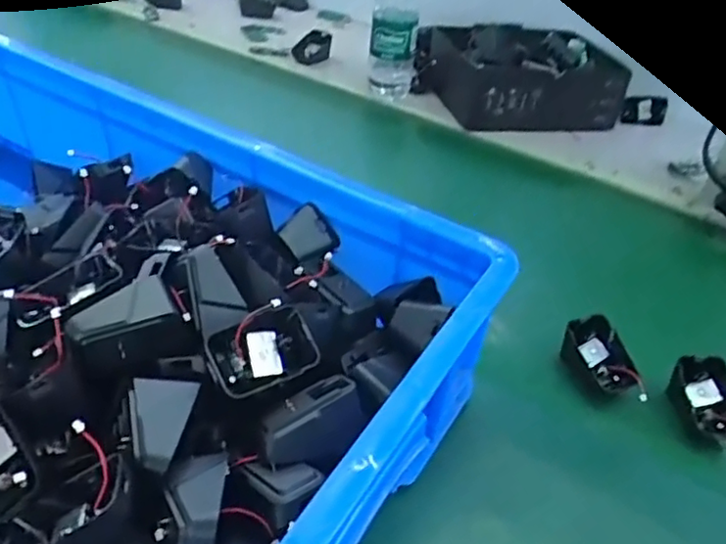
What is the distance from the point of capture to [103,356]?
38.7cm

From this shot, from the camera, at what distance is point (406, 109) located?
3.315 ft

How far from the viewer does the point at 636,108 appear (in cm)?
103.8

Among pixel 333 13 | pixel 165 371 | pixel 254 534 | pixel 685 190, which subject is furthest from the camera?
pixel 333 13

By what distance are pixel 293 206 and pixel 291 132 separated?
682 mm

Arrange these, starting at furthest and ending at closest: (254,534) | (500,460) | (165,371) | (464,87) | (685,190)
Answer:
(464,87) > (685,190) > (500,460) > (165,371) > (254,534)

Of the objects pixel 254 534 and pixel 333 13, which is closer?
pixel 254 534

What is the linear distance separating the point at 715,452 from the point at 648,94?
2.220 ft

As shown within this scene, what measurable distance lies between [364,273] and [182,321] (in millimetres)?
154

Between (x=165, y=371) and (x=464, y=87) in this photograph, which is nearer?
(x=165, y=371)

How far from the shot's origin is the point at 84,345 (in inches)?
15.08

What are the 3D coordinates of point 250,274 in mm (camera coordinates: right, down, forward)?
(-78, 2, 444)

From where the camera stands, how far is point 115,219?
1.599 ft

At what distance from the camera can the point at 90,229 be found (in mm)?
487

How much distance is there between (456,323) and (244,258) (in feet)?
0.518

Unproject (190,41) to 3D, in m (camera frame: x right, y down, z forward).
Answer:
(-0.309, -0.414, 1.142)

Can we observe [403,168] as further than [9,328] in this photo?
Yes

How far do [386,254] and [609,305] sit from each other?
61.9 centimetres

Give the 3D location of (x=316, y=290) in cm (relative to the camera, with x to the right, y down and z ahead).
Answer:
(-3.4, 1.3, 46.7)

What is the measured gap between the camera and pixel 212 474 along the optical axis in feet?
1.095

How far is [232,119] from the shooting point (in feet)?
3.925

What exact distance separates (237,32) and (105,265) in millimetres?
801

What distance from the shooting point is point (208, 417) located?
0.385 metres
